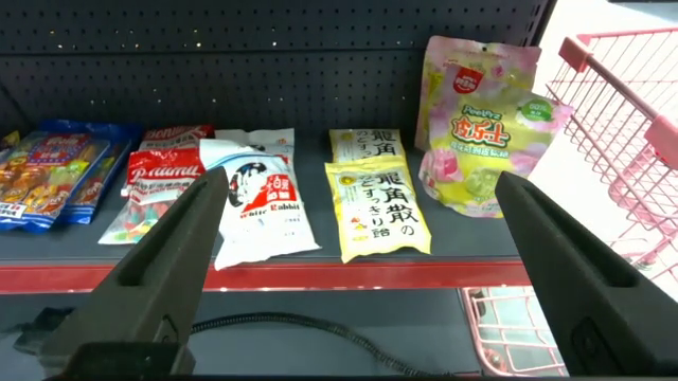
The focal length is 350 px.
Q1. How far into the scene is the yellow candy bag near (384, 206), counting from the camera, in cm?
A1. 48.5 centimetres

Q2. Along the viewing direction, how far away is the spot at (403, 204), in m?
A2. 0.488 metres

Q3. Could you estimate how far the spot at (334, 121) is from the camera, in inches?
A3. 24.2 inches

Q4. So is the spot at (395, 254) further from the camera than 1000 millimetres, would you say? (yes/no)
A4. No

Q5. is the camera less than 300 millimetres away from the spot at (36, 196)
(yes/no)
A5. No

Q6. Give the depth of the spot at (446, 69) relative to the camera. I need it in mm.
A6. 470 millimetres

